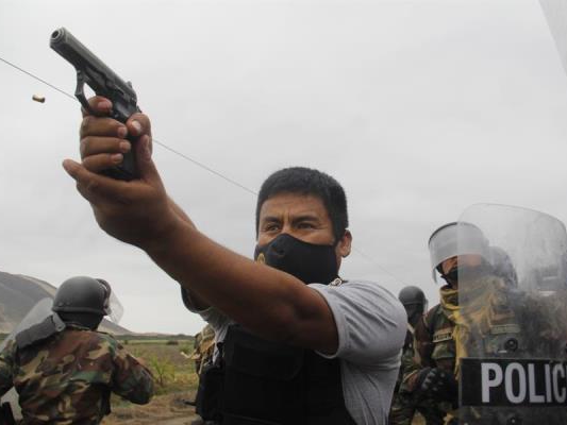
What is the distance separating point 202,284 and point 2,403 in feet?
12.0

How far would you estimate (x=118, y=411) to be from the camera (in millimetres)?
12523

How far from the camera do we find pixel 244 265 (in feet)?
4.05

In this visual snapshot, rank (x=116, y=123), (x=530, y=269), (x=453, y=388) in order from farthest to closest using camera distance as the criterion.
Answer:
(x=453, y=388), (x=530, y=269), (x=116, y=123)

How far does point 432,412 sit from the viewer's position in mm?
5017

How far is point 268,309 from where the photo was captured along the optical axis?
126 centimetres

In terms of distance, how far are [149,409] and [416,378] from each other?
1055cm

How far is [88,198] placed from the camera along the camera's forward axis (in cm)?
106

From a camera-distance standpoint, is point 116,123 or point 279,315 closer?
point 116,123

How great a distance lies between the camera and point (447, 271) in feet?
13.6

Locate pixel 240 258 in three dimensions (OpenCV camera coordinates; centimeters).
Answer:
(-9, 10, 124)

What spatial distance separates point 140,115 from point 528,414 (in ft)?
4.28

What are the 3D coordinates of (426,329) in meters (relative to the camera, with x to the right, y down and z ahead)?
(1.20, 0.99, 4.71)

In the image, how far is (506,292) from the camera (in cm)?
168

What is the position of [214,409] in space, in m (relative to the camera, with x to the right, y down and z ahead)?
(-0.21, 0.61, 1.75)

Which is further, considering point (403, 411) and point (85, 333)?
point (403, 411)

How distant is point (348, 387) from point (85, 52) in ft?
3.54

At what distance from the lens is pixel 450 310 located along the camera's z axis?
4198 mm

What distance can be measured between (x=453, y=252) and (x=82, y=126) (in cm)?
298

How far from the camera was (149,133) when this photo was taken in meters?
1.11

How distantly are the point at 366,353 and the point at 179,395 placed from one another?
15580 mm

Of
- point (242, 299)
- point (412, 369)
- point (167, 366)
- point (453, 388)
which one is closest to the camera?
point (242, 299)

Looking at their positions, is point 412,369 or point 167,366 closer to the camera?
point 412,369
